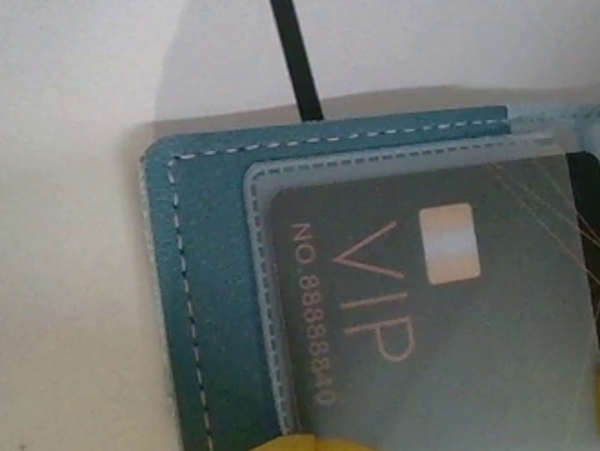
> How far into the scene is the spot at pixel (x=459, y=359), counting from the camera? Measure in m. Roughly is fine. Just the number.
0.10
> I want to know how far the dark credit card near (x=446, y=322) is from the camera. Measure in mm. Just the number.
104
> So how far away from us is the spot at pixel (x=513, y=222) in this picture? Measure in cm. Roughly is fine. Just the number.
11
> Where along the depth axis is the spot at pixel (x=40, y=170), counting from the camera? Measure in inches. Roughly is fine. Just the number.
4
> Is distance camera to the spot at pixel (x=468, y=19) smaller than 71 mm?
nope
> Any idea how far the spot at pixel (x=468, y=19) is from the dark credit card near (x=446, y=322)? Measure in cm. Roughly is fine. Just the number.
5
